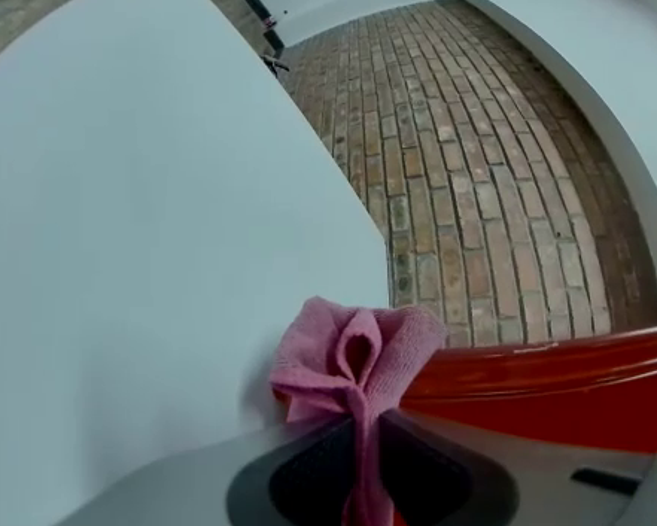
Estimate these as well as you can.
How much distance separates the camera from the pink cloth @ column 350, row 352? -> 3.9 inches.
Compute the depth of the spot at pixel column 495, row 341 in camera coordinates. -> 15.3 inches.
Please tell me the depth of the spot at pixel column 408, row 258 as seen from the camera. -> 21.4 inches.
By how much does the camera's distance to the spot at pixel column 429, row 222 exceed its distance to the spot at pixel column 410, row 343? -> 17.9 inches.
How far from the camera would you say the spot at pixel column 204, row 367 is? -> 4.4 inches.
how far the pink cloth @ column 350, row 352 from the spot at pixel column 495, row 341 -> 18.4 inches.
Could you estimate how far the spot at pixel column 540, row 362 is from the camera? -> 2.9 inches.
